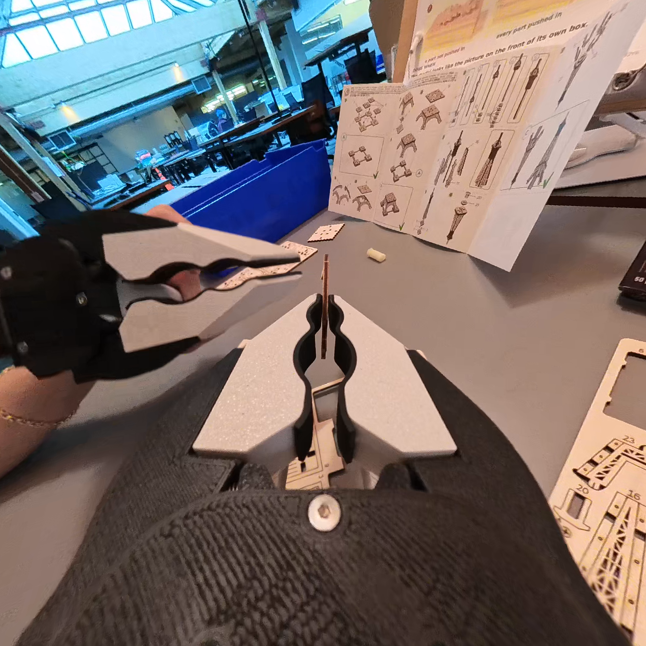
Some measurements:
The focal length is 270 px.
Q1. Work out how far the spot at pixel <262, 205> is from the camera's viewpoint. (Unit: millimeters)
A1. 437 millimeters.

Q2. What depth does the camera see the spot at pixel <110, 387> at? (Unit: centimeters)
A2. 31.9 centimeters.

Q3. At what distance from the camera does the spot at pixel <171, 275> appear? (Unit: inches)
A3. 6.2 inches.

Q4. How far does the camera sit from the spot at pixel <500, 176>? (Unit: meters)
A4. 0.248 meters.

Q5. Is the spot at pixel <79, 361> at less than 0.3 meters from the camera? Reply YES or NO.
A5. YES.

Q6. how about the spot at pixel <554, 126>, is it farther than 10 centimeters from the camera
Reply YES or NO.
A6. YES.

